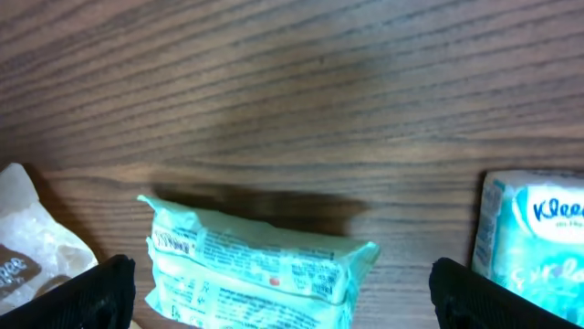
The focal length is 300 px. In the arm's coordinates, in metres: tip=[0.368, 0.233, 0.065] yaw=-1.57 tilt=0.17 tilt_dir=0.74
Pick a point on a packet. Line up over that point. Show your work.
Packet: at (248, 274)
Spot straight below the gripper: (305, 189)
Gap right in the picture ≈ -0.026 m
Gap up in the picture ≈ -0.036 m
Picture right, in the arm's axes = (cos(yaw), sin(yaw)) = (cos(-1.57), sin(-1.57)) = (0.001, -1.000)
Picture up, in the arm's axes = (-sin(yaw), cos(yaw)) = (1.000, 0.001)
Move = gap right * picture right + gap up * picture up = -0.026 * (0.001, -1.000) + (-0.036) * (1.000, 0.001) = (-0.036, 0.026) m
New position = tip + move = (0.368, 0.233) + (-0.036, 0.026) = (0.332, 0.259) m
Distance to move = sqrt((-0.036)^2 + 0.026^2) = 0.044 m
Lined up before moving (within 0.02 m)? 0.044 >= 0.02, so no
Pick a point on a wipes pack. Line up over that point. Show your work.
Wipes pack: at (527, 256)
Spot straight below the gripper: (305, 189)
Gap right in the picture ≈ 0.098 m
Gap up in the picture ≈ -0.013 m
Picture right, in the arm's axes = (cos(yaw), sin(yaw)) = (cos(-1.57), sin(-1.57)) = (0.001, -1.000)
Picture up, in the arm's axes = (-sin(yaw), cos(yaw)) = (1.000, 0.001)
Move = gap right * picture right + gap up * picture up = 0.098 * (0.001, -1.000) + (-0.013) * (1.000, 0.001) = (-0.013, -0.098) m
New position = tip + move = (0.368, 0.233) + (-0.013, -0.098) = (0.355, 0.135) m
Distance to move = sqrt((-0.013)^2 + (-0.098)^2) = 0.099 m
Lined up before moving (within 0.02 m)? 0.099 >= 0.02, so no
